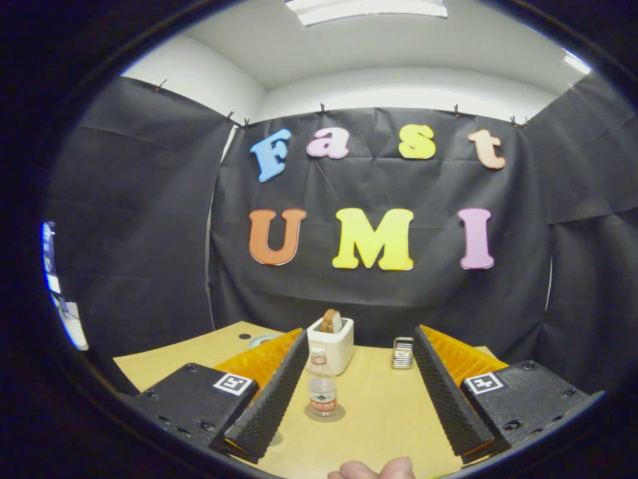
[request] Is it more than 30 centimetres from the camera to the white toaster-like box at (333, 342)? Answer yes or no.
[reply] Yes.
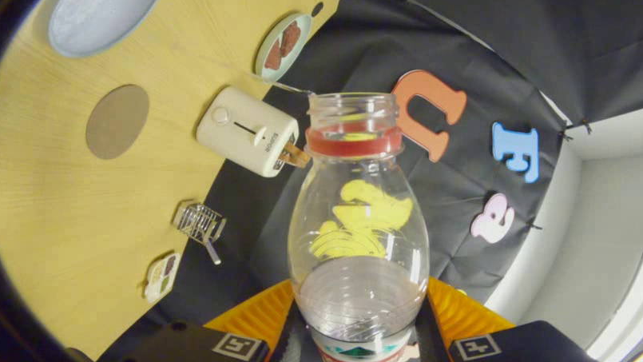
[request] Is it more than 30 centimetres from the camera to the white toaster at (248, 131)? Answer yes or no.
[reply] Yes.
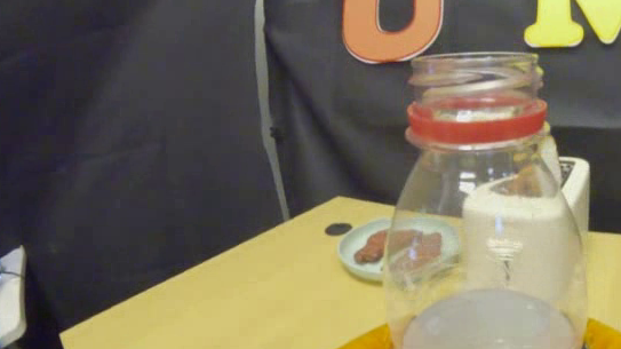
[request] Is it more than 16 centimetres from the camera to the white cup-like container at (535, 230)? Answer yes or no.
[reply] No.
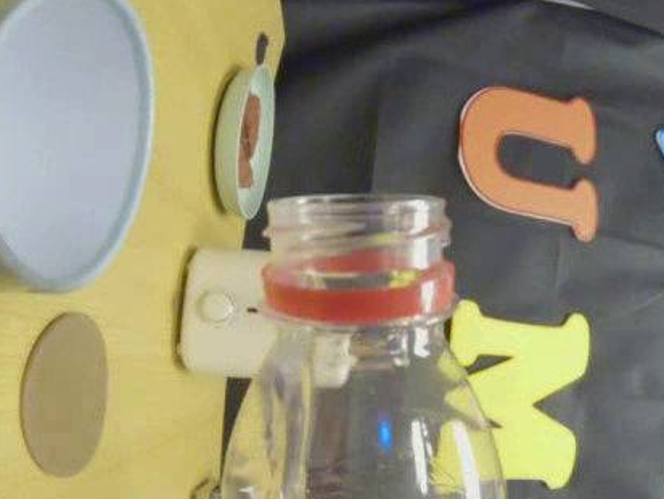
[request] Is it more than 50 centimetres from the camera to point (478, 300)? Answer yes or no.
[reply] Yes.
